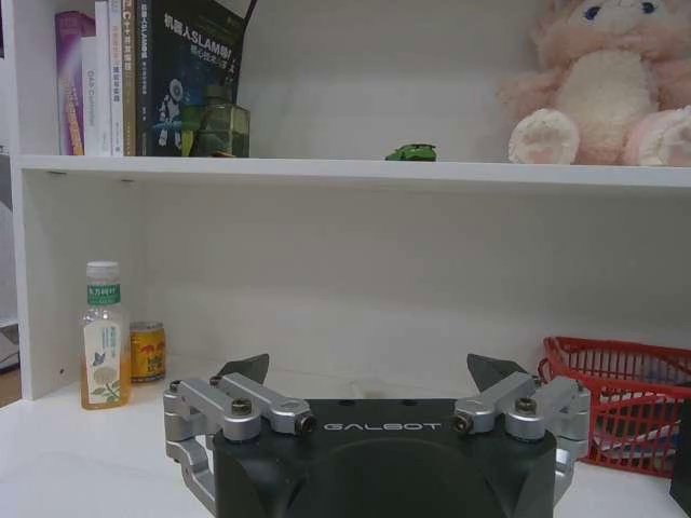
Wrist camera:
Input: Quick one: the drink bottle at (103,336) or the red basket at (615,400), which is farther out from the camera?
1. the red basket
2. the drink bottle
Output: 2. the drink bottle
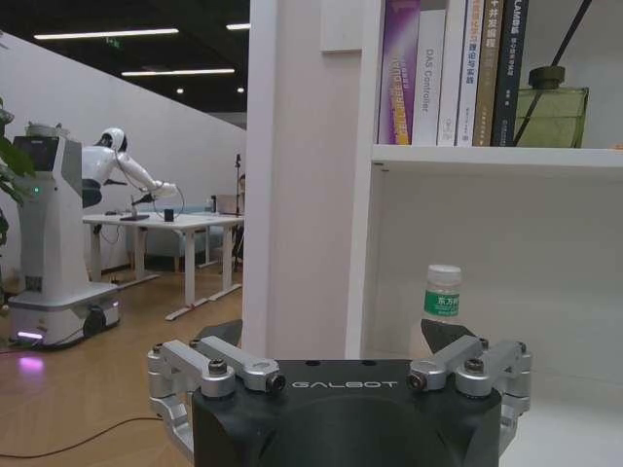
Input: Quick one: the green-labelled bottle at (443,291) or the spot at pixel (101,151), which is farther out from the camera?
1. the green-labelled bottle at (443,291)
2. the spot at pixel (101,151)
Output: 2. the spot at pixel (101,151)
